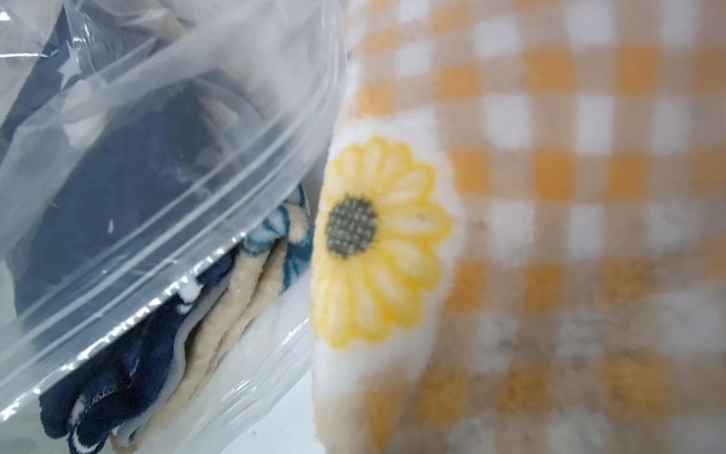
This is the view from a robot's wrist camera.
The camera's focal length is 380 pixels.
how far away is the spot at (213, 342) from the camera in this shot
~0.237 m.
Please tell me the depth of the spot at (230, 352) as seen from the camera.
~0.269 m.
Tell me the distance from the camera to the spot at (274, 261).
~0.229 m.
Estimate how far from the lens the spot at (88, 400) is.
~0.229 m.
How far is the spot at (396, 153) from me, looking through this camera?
~0.085 m.
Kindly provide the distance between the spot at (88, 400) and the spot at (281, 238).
~0.161 m.
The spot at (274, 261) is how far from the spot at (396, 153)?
~0.160 m.
